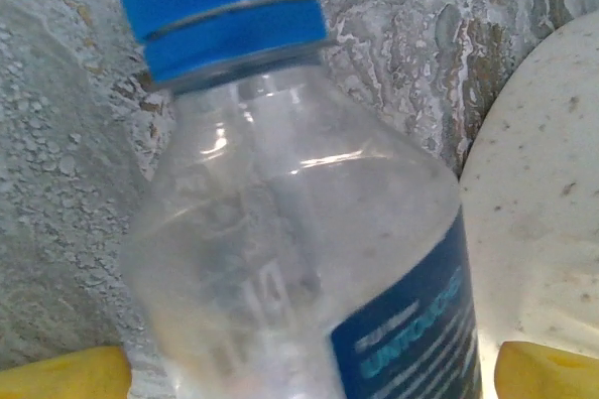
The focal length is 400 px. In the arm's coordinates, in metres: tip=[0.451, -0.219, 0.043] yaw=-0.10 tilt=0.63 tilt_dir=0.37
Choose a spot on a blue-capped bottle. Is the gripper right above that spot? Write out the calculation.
Blue-capped bottle: at (324, 340)
Going straight down, the gripper lands at: (307, 366)
Error right in the picture ≈ -0.015 m (measured parallel to the ground, though from here the point appears right of the landing spot)
Error up in the picture ≈ 0.023 m
Picture right, in the arm's axes = (cos(yaw), sin(yaw)) = (cos(-0.10), sin(-0.10)) = (0.995, -0.100)
Picture up, in the arm's axes = (-sin(yaw), cos(yaw)) = (0.100, 0.995)
Move = error right × picture right + error up × picture up = -0.015 × (0.995, -0.100) + 0.023 × (0.100, 0.995) = (-0.013, 0.024) m
Target = tip + move = (0.451, -0.219) + (-0.013, 0.024) = (0.438, -0.195) m
Distance to move = √((-0.013)² + 0.024²) = 0.027 m
Lined up (within 0.02 m)? 0.027 ≥ 0.02, so no
